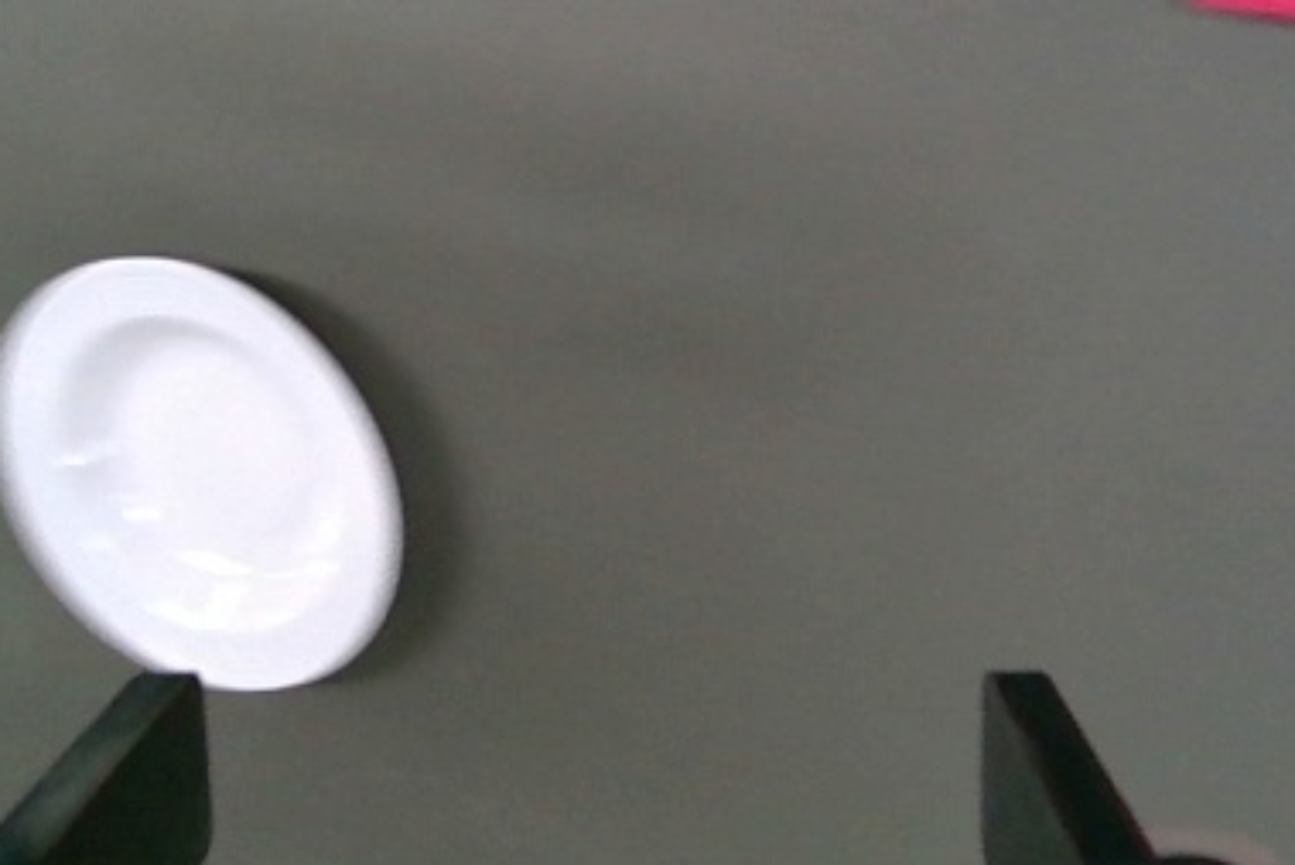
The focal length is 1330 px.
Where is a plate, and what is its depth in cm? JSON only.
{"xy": [193, 473], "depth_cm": 64.9}
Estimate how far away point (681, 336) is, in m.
0.545
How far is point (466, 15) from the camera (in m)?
0.538
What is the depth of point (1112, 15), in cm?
45.5
